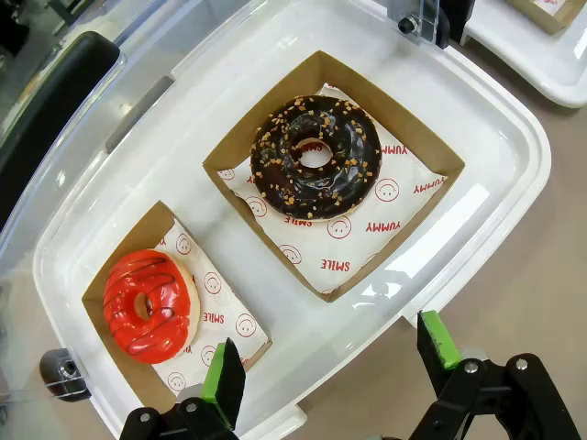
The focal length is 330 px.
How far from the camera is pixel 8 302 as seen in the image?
1.079 feet

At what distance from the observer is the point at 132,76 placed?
27.1cm

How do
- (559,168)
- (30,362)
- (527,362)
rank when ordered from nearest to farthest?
(527,362) → (559,168) → (30,362)

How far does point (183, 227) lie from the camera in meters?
0.264

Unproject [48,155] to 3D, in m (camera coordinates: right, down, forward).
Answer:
(-0.072, -0.020, 0.078)

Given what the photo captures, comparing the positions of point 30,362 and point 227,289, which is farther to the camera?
point 30,362

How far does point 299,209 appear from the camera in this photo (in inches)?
8.74

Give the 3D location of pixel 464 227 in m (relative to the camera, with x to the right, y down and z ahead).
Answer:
(0.125, 0.003, 0.220)

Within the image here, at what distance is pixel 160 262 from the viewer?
0.242 m

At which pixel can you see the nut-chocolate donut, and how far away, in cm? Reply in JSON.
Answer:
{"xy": [315, 156], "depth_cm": 24.1}

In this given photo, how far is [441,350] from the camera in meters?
0.094

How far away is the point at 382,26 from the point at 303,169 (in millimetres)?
161

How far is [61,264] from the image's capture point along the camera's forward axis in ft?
0.993

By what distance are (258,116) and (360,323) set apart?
0.169 meters

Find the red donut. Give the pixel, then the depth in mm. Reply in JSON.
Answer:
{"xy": [145, 304], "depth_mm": 251}

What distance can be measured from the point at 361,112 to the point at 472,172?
0.313 feet

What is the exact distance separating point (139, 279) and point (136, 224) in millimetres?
47

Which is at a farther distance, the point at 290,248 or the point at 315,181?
the point at 290,248

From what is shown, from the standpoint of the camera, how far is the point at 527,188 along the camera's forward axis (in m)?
0.197
